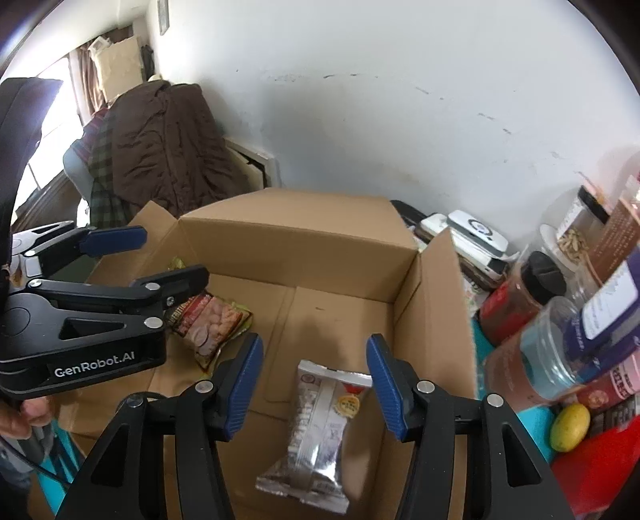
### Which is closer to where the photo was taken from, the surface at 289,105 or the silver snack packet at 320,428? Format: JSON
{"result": "silver snack packet at 320,428"}

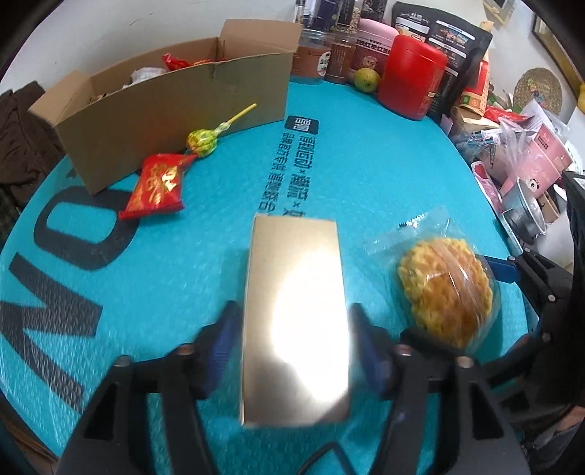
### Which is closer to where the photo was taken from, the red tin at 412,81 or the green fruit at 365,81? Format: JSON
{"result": "red tin"}

